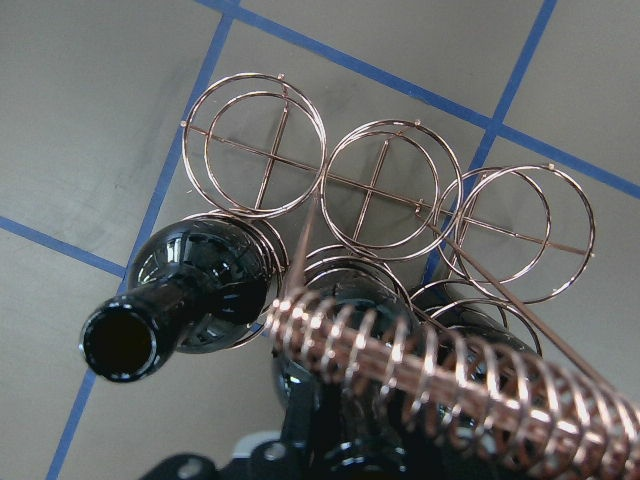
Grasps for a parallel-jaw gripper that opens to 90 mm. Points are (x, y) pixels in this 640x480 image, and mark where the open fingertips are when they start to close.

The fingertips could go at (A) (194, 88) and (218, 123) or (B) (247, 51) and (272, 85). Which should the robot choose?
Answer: A

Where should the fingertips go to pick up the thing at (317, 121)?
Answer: [[192, 78], [227, 125]]

